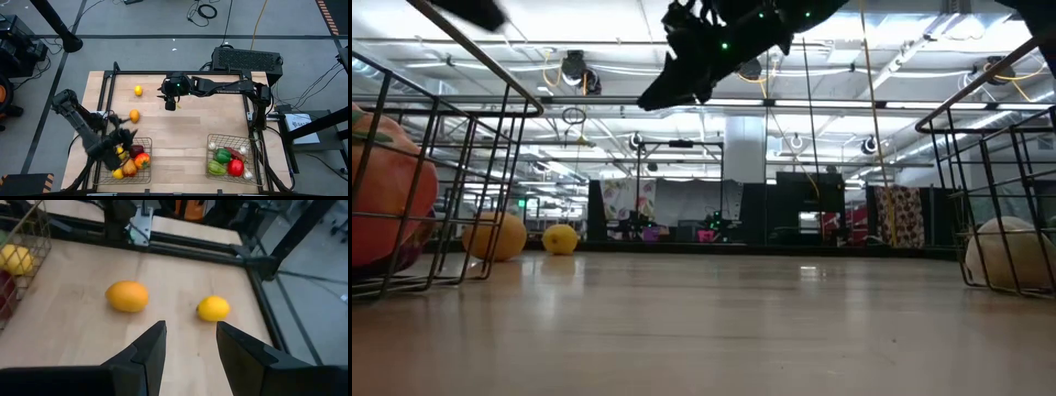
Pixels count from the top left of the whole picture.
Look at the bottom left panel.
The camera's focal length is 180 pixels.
Question: distance camera the fruit seen at (127,296)
A rough figure will do.
Answer: Approx. 31 centimetres

Question: I need to know if the surface at (329,344) is closer than 320 centimetres to the camera.
Answer: Yes

Question: What's the distance from my viewpoint to the surface at (310,304)? A rough figure will do.
Answer: Approx. 183 centimetres

Question: Under 400 centimetres from the camera, the surface at (319,262)?
Answer: Yes

Question: Depth of the surface at (190,255) from the viewer? A rough figure will do.
Answer: Approx. 47 centimetres

Question: Between the fruit seen at (127,296) and the surface at (319,262), how far is it? A rough figure will do.
Answer: Approx. 304 centimetres

Question: distance camera the surface at (5,346)
A rough figure will do.
Answer: Approx. 26 centimetres

Question: Report the depth value at the surface at (315,255). A rough figure will do.
Answer: Approx. 256 centimetres

